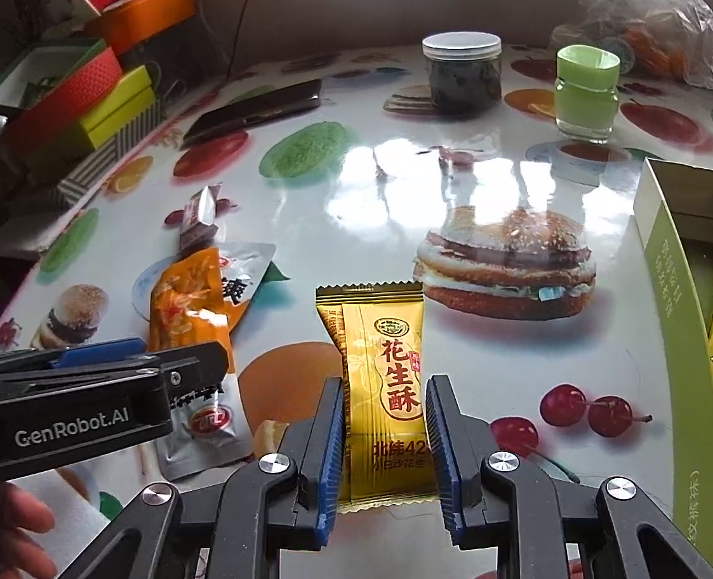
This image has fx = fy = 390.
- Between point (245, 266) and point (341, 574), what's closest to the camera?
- Point (341, 574).
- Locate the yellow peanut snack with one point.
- (386, 375)
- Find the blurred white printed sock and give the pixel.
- Not in this picture.
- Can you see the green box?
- Yes.
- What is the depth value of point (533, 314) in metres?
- 0.163 meters.
